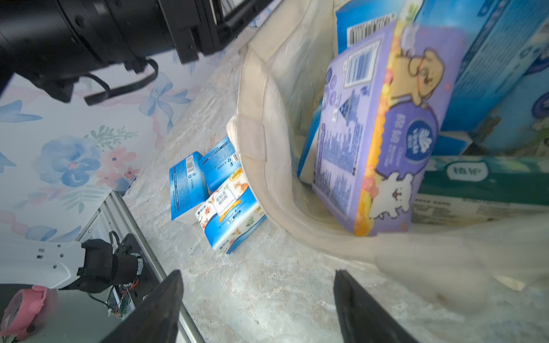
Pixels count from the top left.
Estimate how much forward motion is left before the fingertips draw even with the blue pack at <187, 180>. Give it in centimetres. Just the number. Answer: 32
Along the direction of approach, how far does the lilac pack at <391, 77> lie ahead of the tips? Give it in centimetres. Just the number. Answer: 8
The lilac pack at <391, 77> is the target. How far do I shift sideways and vertically to align? Give it in centimetres. Answer: right: 8, up: 8
Where does the blue pack at <187, 180> sit, left or right, with respect to the gripper? Answer: left
